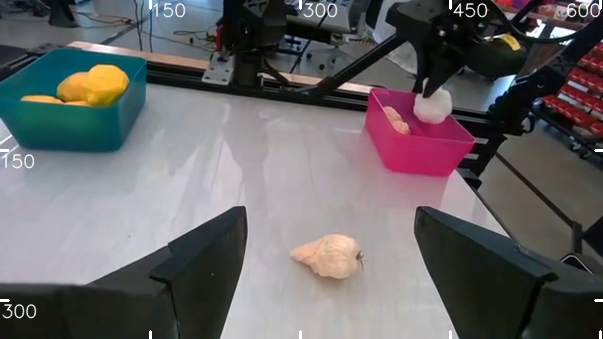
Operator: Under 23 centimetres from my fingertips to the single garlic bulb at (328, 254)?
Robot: yes
